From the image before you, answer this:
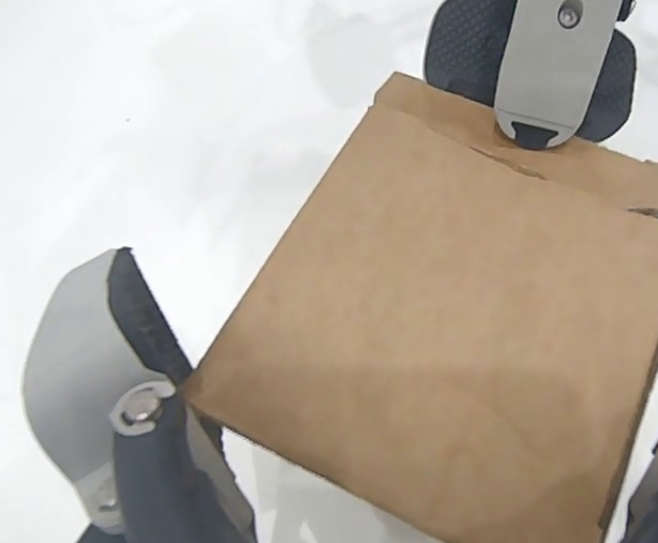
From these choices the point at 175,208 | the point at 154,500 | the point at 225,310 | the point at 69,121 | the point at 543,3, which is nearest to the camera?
the point at 154,500

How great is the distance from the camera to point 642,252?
9.9 centimetres

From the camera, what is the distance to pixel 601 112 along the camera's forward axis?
0.119 metres

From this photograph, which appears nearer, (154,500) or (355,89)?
(154,500)

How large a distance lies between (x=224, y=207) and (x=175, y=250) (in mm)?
25

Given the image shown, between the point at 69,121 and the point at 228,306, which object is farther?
the point at 69,121

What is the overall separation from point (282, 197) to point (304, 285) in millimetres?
116

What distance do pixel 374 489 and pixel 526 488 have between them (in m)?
0.027

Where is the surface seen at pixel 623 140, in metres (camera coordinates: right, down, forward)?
(0.129, -0.058, 0.205)

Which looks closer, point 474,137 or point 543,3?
point 543,3

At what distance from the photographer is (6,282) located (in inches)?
8.82

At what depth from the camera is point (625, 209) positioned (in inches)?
4.08

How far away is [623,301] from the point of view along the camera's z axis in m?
0.097

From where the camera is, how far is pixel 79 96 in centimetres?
26.2

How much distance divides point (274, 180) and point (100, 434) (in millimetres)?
152

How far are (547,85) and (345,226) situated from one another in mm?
54

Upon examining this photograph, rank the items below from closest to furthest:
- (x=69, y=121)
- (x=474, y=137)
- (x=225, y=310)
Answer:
(x=474, y=137)
(x=225, y=310)
(x=69, y=121)

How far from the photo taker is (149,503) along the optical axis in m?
0.071

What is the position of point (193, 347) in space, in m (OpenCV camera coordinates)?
(-0.048, 0.027, 0.198)

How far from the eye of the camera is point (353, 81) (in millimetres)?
241

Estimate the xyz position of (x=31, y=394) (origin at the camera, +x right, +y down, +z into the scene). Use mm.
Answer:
(-45, 19, 87)

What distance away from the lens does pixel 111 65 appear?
0.267 meters

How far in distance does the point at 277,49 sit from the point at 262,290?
18.3 centimetres
